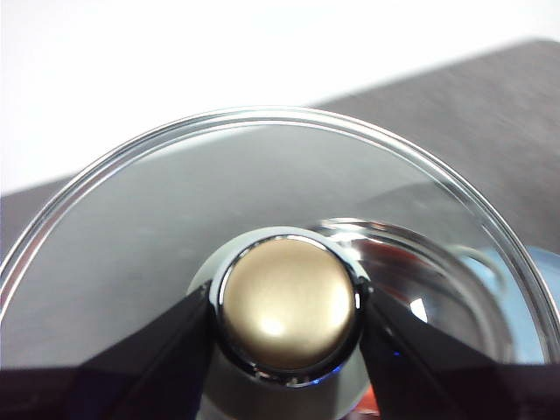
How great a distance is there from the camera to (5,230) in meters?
0.658

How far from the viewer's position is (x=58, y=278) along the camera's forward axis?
575 millimetres

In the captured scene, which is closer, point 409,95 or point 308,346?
point 308,346

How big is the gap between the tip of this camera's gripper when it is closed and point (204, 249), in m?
0.489

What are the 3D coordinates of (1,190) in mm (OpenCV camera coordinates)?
(-495, -35, 692)

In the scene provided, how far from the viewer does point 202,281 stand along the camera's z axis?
0.145m

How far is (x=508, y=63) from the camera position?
3.017 ft

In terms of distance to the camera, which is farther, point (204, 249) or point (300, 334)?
point (204, 249)

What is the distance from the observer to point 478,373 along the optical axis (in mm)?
62

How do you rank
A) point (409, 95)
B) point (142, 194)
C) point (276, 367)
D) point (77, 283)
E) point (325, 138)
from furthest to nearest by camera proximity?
1. point (409, 95)
2. point (325, 138)
3. point (142, 194)
4. point (77, 283)
5. point (276, 367)

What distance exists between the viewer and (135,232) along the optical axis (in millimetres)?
632

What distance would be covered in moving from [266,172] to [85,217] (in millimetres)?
313

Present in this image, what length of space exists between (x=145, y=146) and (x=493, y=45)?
100.1 cm

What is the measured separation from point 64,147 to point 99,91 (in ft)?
0.396

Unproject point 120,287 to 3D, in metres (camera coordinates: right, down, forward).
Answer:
(-0.231, 0.107, 0.555)

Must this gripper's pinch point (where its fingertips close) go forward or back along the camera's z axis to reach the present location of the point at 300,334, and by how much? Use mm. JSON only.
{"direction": "back", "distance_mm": 22}

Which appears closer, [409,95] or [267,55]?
[267,55]

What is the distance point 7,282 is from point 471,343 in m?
0.313

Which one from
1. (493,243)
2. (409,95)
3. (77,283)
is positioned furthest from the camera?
(409,95)

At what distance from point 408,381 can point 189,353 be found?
0.052m

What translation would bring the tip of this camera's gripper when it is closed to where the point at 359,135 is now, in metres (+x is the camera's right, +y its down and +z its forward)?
(0.034, -0.066, 0.070)

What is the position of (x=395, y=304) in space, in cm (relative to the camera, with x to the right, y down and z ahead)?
(3.0, 2.6, 11.0)

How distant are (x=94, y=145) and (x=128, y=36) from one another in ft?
0.663

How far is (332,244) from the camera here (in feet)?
0.383

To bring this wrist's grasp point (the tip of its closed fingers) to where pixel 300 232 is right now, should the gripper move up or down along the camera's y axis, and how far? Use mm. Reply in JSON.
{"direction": "up", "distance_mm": 23}

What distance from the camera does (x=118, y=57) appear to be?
0.631 m

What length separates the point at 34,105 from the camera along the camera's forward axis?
0.626 metres
